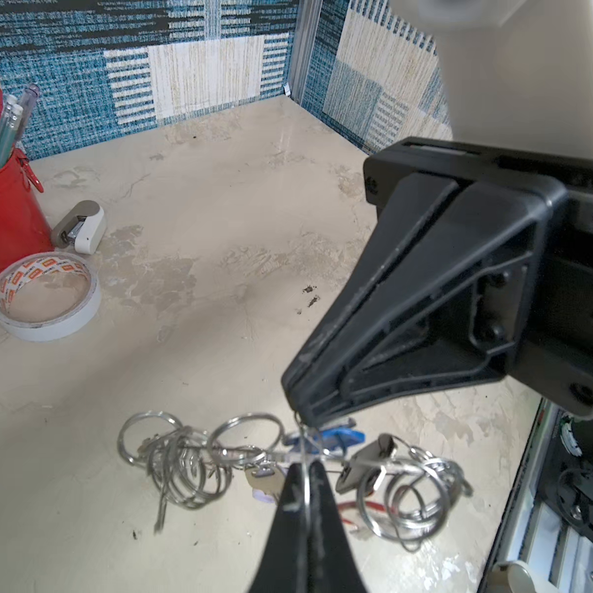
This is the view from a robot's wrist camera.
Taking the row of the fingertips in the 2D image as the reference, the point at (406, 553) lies below it.
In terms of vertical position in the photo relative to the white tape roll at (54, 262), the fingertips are further down.
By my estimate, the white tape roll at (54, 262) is 36.9 centimetres from the camera.
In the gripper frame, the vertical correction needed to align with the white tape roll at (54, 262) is 5.6 centimetres down.
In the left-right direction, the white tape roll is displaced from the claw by 27.2 centimetres left.
